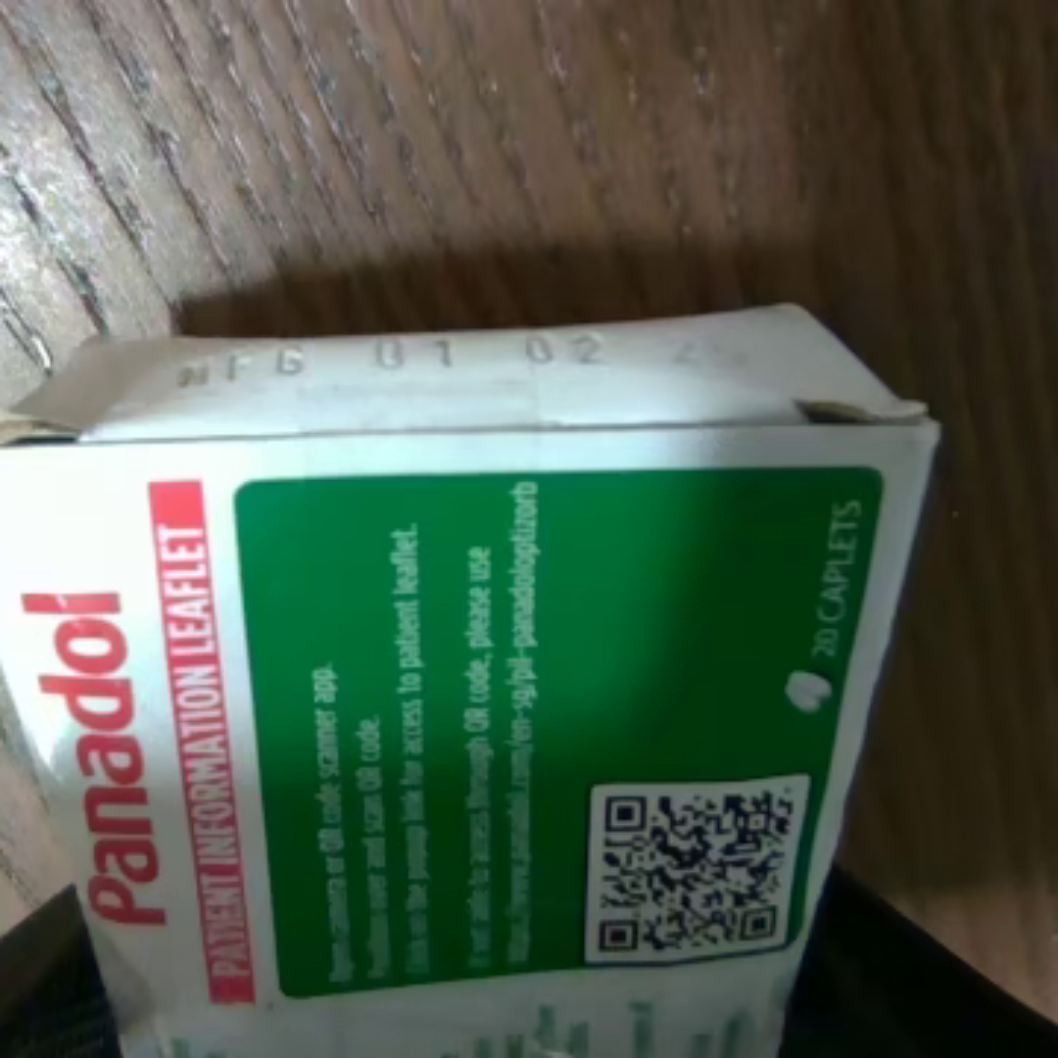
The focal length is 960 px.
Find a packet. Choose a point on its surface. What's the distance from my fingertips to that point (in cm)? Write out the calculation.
Where the fingertips would meet: pixel (427, 868), depth ≈ 9.5 cm
Packet: pixel (436, 589), depth ≈ 5.1 cm
Ahead = object depth − fingertip depth = 5.1 − 9.5 = -4.4 cm
Right of the fingertips ≈ 0.1 cm
Down from the fingertips ≈ -3.1 cm
Distance = √(ahead² + right² + down²) = √((-4.4)² + 0.1² + (-3.1)²) = 5.4 cm
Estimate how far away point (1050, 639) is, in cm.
8.8
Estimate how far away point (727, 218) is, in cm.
7.3
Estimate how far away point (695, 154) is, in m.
0.07
